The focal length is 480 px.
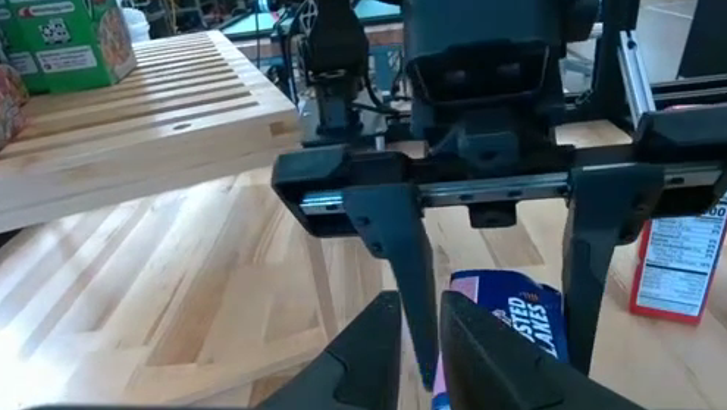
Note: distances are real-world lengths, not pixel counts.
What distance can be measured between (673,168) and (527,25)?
7.8cm

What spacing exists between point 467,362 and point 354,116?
57.9 cm

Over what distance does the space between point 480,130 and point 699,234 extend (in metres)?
0.179

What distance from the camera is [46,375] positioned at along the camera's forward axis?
0.333 m

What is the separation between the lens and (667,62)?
3270mm

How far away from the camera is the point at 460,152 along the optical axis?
18.7 cm

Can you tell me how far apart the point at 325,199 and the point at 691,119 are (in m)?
0.136

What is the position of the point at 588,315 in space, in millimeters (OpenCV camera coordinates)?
(76, 37, 155)

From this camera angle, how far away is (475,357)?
77 mm

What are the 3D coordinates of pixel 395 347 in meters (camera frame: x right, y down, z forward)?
(0.005, 0.023, 0.076)

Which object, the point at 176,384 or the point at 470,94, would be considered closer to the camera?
the point at 470,94

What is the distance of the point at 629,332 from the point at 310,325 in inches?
8.52

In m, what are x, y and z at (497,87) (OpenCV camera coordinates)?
(0.048, -0.042, 0.173)

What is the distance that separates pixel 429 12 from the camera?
15.2 cm

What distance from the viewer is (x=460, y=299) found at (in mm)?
99

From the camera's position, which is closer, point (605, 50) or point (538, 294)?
point (538, 294)

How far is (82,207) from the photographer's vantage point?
228 mm

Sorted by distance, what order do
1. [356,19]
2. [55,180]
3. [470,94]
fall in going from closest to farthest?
[470,94]
[55,180]
[356,19]

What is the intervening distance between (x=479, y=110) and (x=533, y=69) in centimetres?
2.9

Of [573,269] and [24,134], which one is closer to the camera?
[573,269]

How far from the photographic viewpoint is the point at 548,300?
0.520ft

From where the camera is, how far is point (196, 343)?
34.3 centimetres

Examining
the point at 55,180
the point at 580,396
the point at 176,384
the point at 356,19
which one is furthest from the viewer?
the point at 356,19
